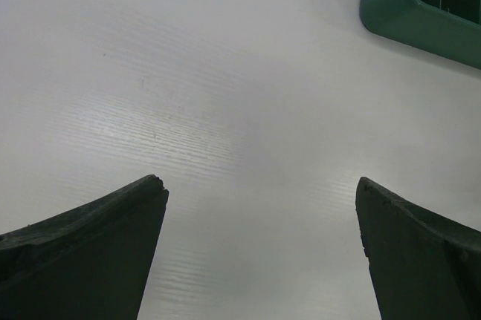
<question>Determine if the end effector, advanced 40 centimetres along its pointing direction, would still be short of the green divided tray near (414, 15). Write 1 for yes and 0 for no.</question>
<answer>0</answer>
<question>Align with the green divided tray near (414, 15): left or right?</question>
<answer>I'd say right.</answer>
